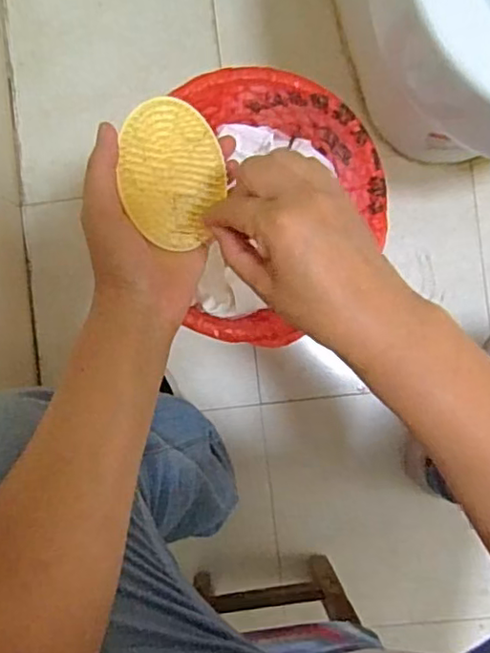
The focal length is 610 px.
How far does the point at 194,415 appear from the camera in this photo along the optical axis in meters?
0.714

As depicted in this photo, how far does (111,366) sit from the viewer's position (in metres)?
0.337

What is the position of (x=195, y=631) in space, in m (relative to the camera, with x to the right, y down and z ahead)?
(-0.037, 0.218, 0.436)

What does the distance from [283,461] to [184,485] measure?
0.270 m

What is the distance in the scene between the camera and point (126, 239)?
1.157ft

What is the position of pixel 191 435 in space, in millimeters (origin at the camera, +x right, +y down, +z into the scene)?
(-62, 123, 680)

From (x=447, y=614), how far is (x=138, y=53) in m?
0.847

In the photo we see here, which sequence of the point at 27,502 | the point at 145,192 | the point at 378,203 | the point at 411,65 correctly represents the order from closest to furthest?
the point at 27,502 → the point at 145,192 → the point at 411,65 → the point at 378,203

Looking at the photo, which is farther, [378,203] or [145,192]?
[378,203]

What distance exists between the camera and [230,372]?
809mm

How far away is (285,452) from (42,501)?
1.777ft

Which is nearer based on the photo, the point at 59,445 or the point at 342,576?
the point at 59,445

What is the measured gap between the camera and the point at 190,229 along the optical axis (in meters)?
0.406

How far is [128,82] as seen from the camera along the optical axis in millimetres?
817

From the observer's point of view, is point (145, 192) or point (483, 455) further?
point (145, 192)

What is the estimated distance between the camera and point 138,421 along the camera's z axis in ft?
1.138

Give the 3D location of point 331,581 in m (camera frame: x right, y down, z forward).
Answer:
(0.097, 0.294, 0.720)

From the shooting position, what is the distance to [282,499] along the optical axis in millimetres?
822

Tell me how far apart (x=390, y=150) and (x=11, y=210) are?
50.0 cm

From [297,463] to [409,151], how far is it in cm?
43.2

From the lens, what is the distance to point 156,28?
2.667ft

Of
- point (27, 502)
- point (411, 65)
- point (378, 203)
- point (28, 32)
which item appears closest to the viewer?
point (27, 502)

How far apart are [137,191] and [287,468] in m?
0.539
